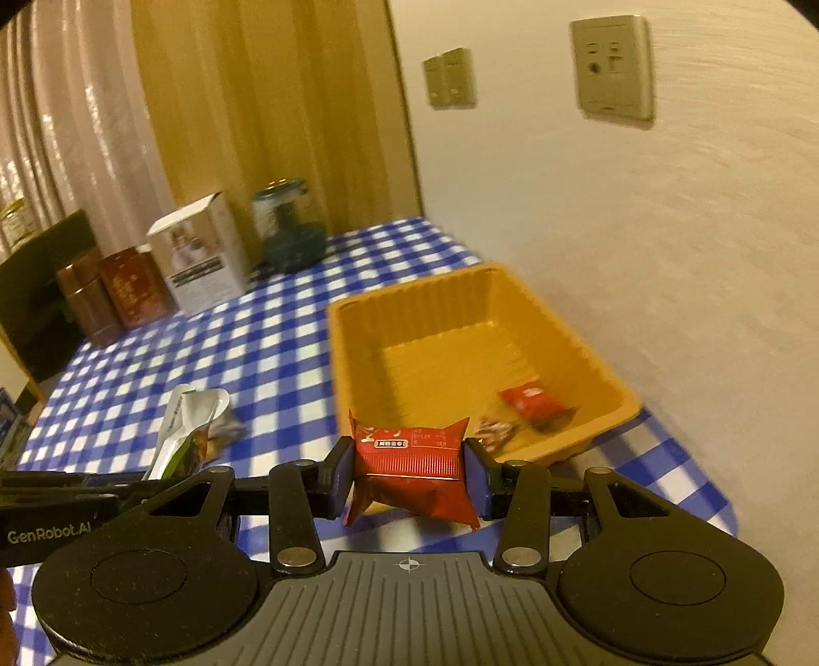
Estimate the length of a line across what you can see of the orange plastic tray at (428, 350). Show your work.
Physical size ≈ 22.6 cm
Edge pixels: (333, 376), (598, 358)
Size in pixels = √((598 - 333)² + (376 - 358)²) = 266 px
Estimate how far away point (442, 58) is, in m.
0.45
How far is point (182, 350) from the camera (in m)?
0.56
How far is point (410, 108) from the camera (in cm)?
66.9
